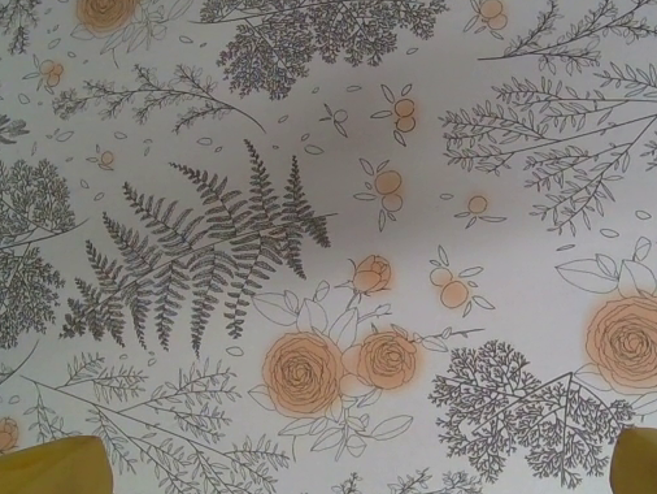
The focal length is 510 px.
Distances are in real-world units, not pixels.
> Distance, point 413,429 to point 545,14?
20.0 cm
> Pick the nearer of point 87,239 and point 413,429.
Point 413,429
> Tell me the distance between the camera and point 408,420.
22.4 cm
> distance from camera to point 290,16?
26.8 cm
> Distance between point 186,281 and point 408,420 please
13.0 cm
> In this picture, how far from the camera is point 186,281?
26.2 cm
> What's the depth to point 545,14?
23.4 cm
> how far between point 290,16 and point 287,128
6.0 cm
